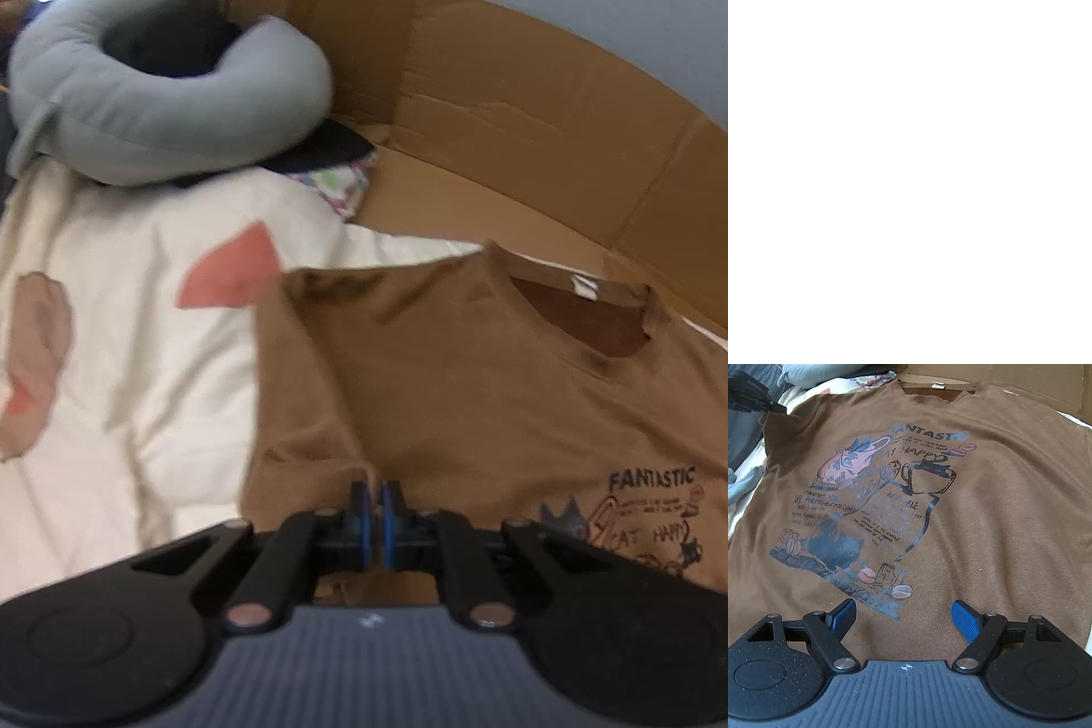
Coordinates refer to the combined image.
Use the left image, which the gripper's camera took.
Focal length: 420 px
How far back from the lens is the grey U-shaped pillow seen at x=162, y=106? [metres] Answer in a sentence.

The range from the camera to the grey U-shaped pillow seen at x=162, y=106 is 0.228 m.

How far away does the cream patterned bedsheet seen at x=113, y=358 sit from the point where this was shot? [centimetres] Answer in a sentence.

Seen from the camera, the cream patterned bedsheet seen at x=113, y=358 lies at a depth of 25.3 cm.

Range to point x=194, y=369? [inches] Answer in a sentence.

The camera sees point x=194, y=369 at a depth of 10.6 in.

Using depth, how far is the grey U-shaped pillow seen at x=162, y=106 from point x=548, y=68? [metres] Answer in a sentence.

The grey U-shaped pillow seen at x=162, y=106 and point x=548, y=68 sit about 0.367 m from each other.

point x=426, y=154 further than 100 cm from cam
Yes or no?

No

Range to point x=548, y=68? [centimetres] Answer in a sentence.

From the lens, point x=548, y=68 is about 31.9 cm away.

